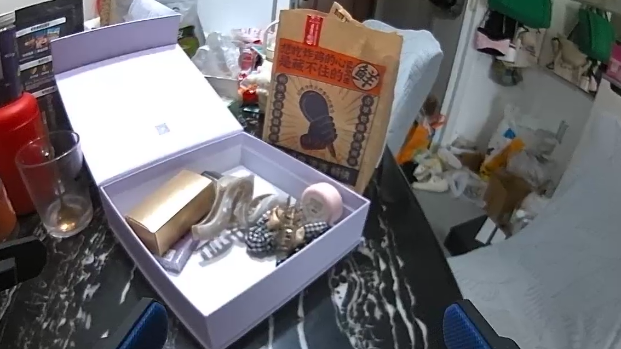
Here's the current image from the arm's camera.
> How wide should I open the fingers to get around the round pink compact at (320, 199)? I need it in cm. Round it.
The round pink compact at (320, 199) is approximately 5 centimetres in width.
